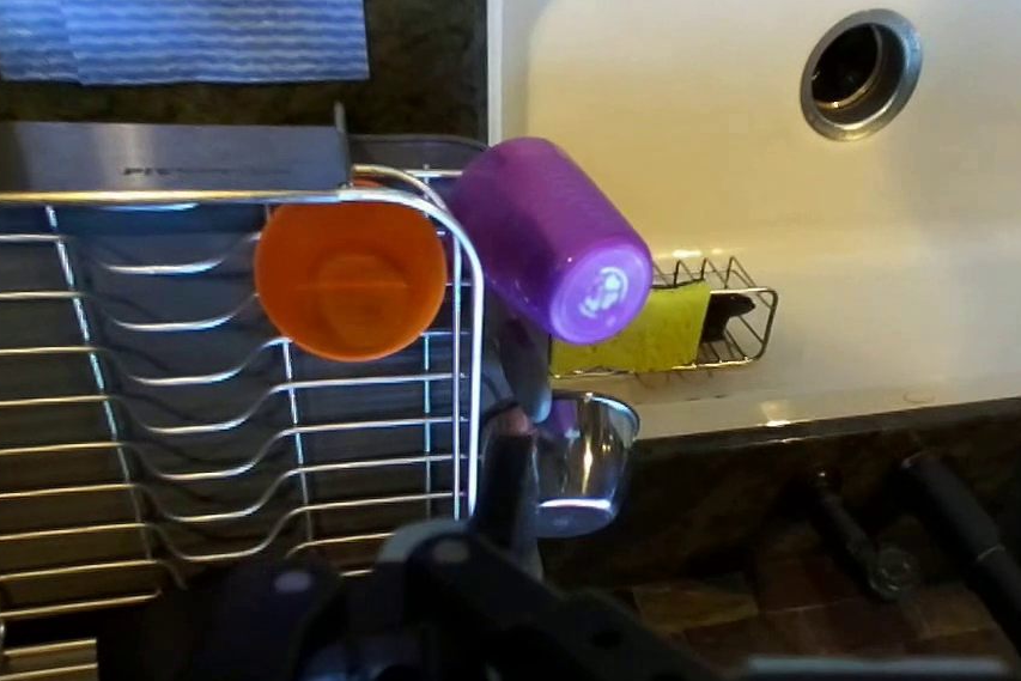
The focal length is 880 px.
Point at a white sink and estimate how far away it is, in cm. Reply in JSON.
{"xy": [906, 205], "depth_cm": 85.3}
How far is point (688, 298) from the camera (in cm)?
63.8
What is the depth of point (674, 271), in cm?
72.8
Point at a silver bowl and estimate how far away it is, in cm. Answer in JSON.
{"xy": [591, 458], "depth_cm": 44.6}
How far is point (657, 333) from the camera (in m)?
0.649
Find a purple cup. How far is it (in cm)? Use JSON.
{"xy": [553, 242], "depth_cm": 36.9}
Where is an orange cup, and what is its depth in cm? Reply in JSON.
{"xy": [352, 283], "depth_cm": 39.0}
